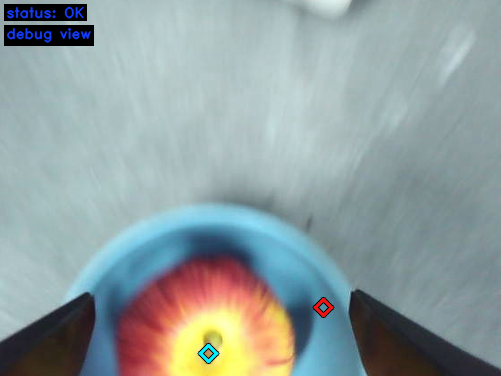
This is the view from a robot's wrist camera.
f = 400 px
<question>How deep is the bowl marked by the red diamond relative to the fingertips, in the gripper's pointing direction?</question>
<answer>4.2 centimetres</answer>
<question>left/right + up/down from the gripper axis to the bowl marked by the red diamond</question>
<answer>4.2 centimetres to the right, 3.1 centimetres down</answer>
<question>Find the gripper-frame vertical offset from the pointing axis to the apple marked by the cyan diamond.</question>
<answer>2.8 centimetres down</answer>
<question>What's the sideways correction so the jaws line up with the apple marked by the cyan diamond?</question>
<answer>0.6 centimetres to the left</answer>
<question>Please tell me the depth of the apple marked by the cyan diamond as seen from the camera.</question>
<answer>14.3 centimetres</answer>
